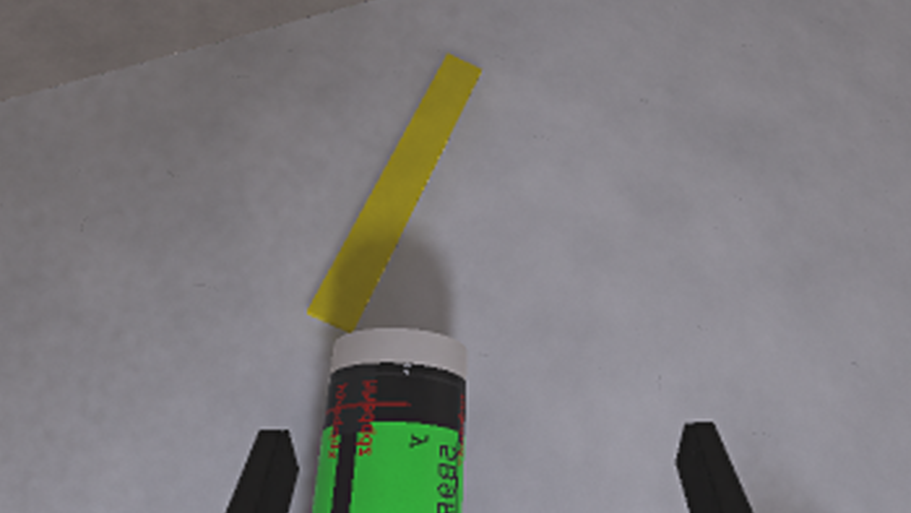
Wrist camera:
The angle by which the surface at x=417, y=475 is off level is 12°.
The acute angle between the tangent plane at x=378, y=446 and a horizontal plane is 19°.
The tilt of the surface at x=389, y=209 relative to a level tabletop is 0°.
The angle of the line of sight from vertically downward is 28°.
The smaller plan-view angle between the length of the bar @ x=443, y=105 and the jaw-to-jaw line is 69°.
